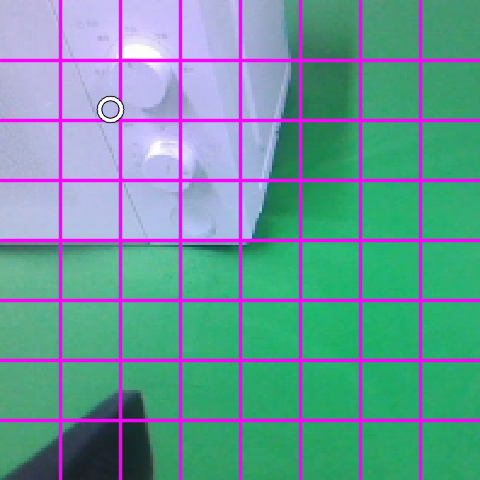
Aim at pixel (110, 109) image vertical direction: Up.
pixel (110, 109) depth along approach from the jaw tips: 0.326 meters.
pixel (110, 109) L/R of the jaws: Left.
